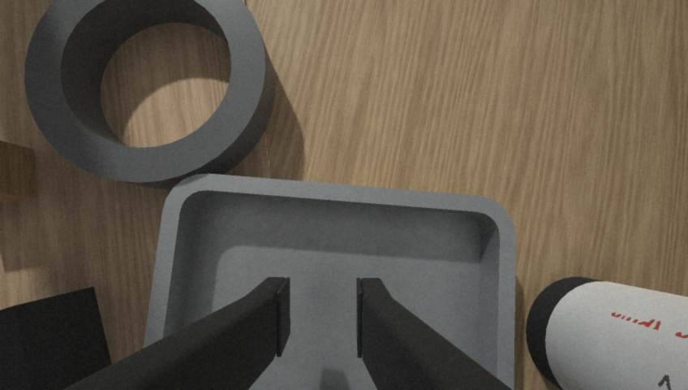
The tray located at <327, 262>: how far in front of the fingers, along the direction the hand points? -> The forward distance from the fingertips along the approach axis to the tray located at <327, 262> is 35mm.
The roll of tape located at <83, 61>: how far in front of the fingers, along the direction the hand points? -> The forward distance from the fingertips along the approach axis to the roll of tape located at <83, 61> is 32mm.
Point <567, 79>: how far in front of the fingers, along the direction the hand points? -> The forward distance from the fingertips along the approach axis to point <567, 79> is 61mm.
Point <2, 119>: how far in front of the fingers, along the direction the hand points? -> The forward distance from the fingertips along the approach axis to point <2, 119> is 39mm.
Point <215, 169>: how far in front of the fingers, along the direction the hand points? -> The forward distance from the fingertips along the approach axis to point <215, 169> is 29mm.
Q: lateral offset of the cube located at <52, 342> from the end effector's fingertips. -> The lateral move that lines the hand up with the cube located at <52, 342> is 109mm to the left.
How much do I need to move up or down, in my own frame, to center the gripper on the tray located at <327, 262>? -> To line the gripper up with the tray located at <327, 262> in its own frame, it must move 8mm up.
